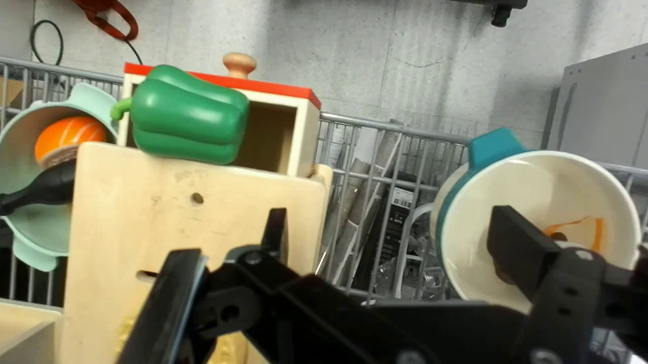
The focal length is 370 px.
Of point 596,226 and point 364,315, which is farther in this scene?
point 596,226

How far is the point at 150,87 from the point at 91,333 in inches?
6.23

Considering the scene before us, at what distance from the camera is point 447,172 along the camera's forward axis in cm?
89.5

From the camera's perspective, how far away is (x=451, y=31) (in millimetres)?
949

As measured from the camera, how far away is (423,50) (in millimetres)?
960

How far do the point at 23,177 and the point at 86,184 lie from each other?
132 mm

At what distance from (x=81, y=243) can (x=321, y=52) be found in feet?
2.827

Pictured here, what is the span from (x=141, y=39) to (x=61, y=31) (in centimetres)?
23.6

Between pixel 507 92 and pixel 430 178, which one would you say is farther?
pixel 507 92

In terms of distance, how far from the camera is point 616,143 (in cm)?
66.8

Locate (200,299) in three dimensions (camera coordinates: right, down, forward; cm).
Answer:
(-3.4, 3.2, 10.2)

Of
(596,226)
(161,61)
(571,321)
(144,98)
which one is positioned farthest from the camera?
(161,61)

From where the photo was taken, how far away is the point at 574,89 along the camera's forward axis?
827 millimetres

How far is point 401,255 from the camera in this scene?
0.778m

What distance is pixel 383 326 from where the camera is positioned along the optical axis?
77mm

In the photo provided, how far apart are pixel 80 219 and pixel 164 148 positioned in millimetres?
76

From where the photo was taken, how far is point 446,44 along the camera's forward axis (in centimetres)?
95.3

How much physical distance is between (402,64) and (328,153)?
333 mm

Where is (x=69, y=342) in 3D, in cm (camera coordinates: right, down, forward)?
(-15.9, 10.1, 23.3)

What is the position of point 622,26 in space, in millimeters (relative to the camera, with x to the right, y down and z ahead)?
(732, -382, 909)

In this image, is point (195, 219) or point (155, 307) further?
point (195, 219)

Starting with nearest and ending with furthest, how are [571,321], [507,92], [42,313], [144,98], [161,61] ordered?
[571,321]
[144,98]
[42,313]
[507,92]
[161,61]

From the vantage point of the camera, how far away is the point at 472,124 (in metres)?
0.970
